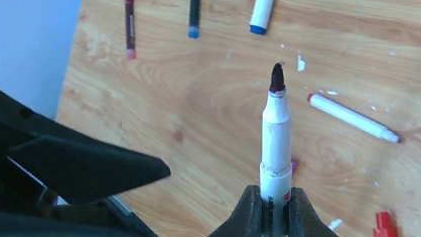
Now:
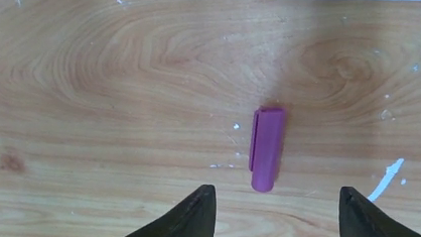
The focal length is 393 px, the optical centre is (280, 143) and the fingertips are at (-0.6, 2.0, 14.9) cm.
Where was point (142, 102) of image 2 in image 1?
[244, 132]
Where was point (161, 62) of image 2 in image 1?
[259, 116]
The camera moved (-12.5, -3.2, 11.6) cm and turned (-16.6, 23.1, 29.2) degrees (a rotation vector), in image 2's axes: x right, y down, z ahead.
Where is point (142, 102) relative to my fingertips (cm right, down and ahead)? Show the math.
Same point in image 1: (244, 132)
Lens distortion: small
With the camera's turn undone = (244, 132) rotated by (16.6, -23.1, -29.2) degrees = (35, 77)
Disparity in x = 35 − 142 = -107 px
Pixels from centre = 35 − 280 = -245 px
Depth = (focal length × move right − pixels from centre × move ahead) ÷ disparity = (393 × (-12.5) − (-245) × 11.6) ÷ (-107) = (-4912.5 − (-2842)) ÷ (-107) = -2070.5 ÷ (-107) = 19.4 cm
Right of the camera = (x − centre x) × depth ÷ focal length = (142 − 280) × 19.4 ÷ 393 = -6.8 cm
Down from the camera = (y − centre y) × depth ÷ focal length = (102 − 143) × 19.4 ÷ 393 = -2.0 cm
From the fingertips = (right, down, depth) − fingertips = (-6.8, -2.0, 19.4) − (-0.6, 2.0, 14.9) = (-6.2, -4.0, 4.5) cm
Between the fingers? no
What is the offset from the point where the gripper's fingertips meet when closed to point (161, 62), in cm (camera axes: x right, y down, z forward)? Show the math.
Same point in image 1: (259, 116)
Lens distortion: small
With the camera's turn undone = (259, 116) rotated by (16.6, -23.1, -29.2) degrees = (41, 51)
Disparity in x = 41 − 161 = -120 px
Pixels from centre = 41 − 280 = -239 px
Depth = (focal length × move right − pixels from centre × move ahead) ÷ disparity = (393 × (-12.5) − (-239) × 11.6) ÷ (-120) = (-4912.5 − (-2772.4)) ÷ (-120) = -2140.1 ÷ (-120) = 17.8 cm
Right of the camera = (x − centre x) × depth ÷ focal length = (161 − 280) × 17.8 ÷ 393 = -5.4 cm
Down from the camera = (y − centre y) × depth ÷ focal length = (62 − 143) × 17.8 ÷ 393 = -3.7 cm
From the fingertips = (right, down, depth) − fingertips = (-5.4, -3.7, 17.8) − (-0.6, 2.0, 14.9) = (-4.8, -5.7, 2.9) cm
Between the fingers? no
